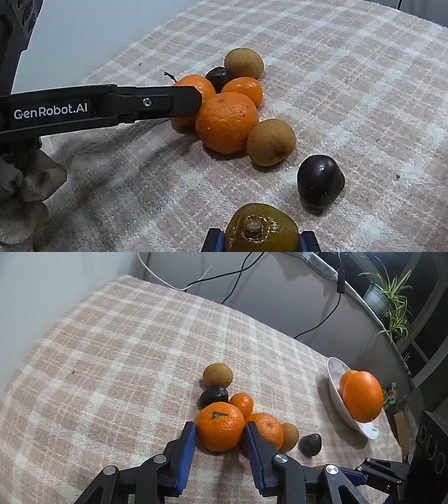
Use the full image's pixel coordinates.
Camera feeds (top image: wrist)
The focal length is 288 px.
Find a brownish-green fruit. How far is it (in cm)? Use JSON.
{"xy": [261, 247], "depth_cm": 10.6}
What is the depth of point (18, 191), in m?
0.120
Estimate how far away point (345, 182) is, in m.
0.147
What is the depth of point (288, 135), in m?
0.155
